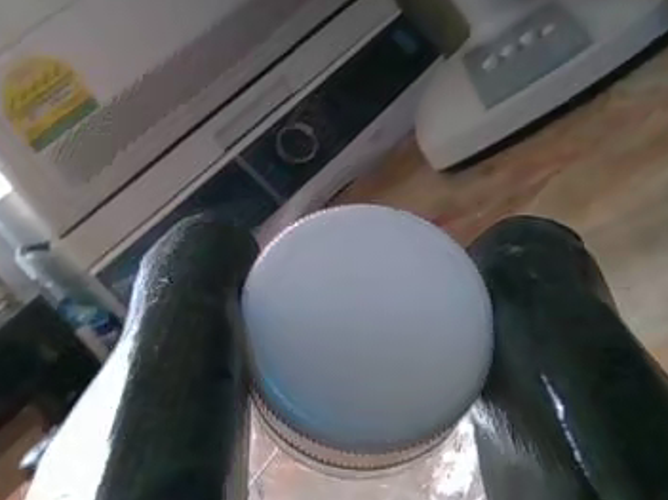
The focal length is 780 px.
Compute the depth of the point at column 396, row 59 in camera coordinates.
(A) 1379 mm (B) 685 mm (C) 972 mm
Answer: (C)
Find the depth of the point at column 528, row 310.
(A) 316 mm (B) 40 mm (C) 80 mm (D) 159 mm
Answer: (C)
Give me the range from the camera to the point at column 552, row 80.
(A) 1106 mm (B) 593 mm
Answer: (B)
Less than 400 mm from the camera: is that where the point at column 587, row 35 is?
(A) No (B) Yes
Answer: (A)
